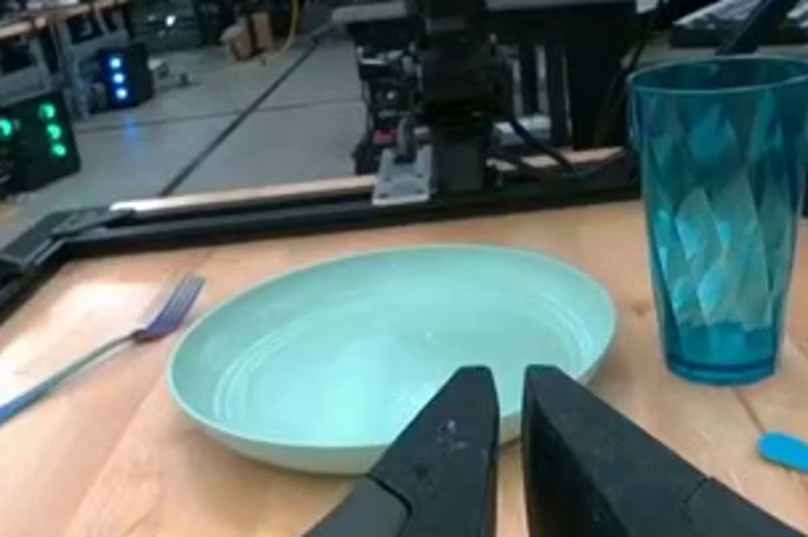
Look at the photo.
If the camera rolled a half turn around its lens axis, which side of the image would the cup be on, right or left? left
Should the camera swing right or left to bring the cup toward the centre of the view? right
